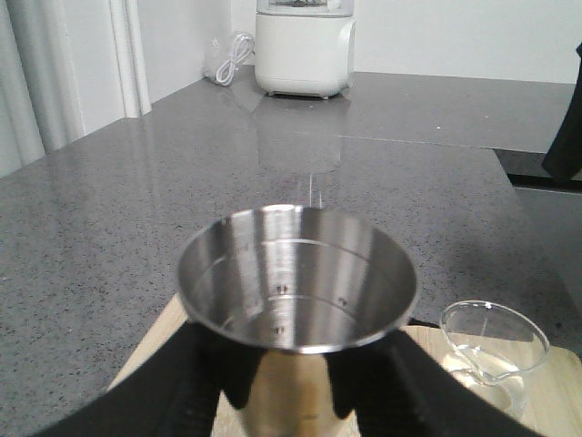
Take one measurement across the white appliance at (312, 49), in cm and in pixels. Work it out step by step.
Physical size ≈ 20.8 cm
Endpoints: (255, 49), (353, 49)
Size in pixels = 353 − 255 = 98 px
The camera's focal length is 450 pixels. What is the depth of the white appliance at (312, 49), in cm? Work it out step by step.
Depth = focal length × physical size / size in pixels = 450 × 20.8 / 98 = 95.5 cm
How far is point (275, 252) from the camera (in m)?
0.109
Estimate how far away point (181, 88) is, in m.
1.018
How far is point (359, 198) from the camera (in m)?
0.536
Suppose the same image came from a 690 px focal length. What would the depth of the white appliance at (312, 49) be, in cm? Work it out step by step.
Depth = focal length × physical size / size in pixels = 690 × 20.8 / 98 = 146.4 cm
